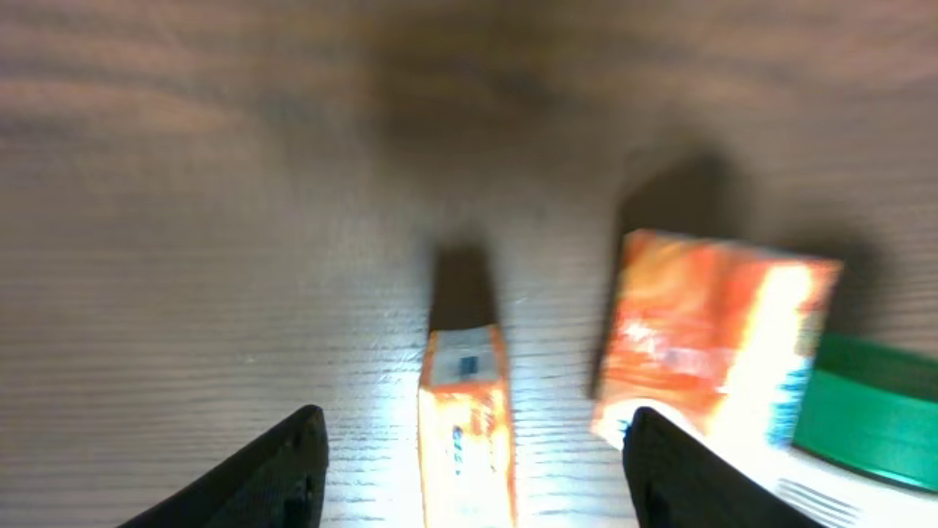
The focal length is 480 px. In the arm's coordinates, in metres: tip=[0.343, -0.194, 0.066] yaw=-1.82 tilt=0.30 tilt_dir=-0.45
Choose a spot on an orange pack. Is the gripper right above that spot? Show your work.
Orange pack: pixel (466, 434)
Where the gripper would land: (461, 371)
Gap right in the picture ≈ 0.001 m
Gap up in the picture ≈ -0.014 m
Picture right, in the arm's axes = (cos(yaw), sin(yaw)) = (cos(-1.82), sin(-1.82)) = (-0.247, -0.969)
Picture up, in the arm's axes = (-sin(yaw), cos(yaw)) = (0.969, -0.247)
Move = gap right · picture right + gap up · picture up = 0.001 · (-0.247, -0.969) + (-0.014) · (0.969, -0.247) = (-0.014, 0.002) m
Target = tip + move = (0.343, -0.194) + (-0.014, 0.002) = (0.329, -0.192) m
Distance to move = √((-0.014)² + 0.002²) = 0.014 m
Lined up (within 0.02 m)? 0.014 < 0.02, so yes
